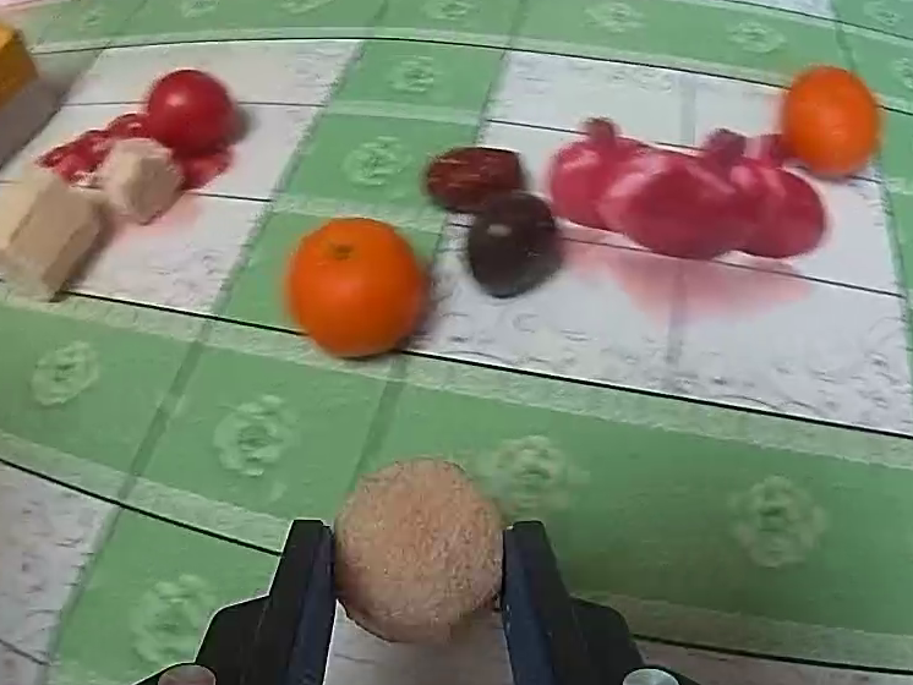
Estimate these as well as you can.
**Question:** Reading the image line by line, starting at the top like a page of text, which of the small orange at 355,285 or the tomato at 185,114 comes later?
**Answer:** The small orange.

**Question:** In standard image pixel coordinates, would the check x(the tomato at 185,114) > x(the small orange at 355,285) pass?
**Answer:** No.

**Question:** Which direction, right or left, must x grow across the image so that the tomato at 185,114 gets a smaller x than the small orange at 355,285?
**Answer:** Right.

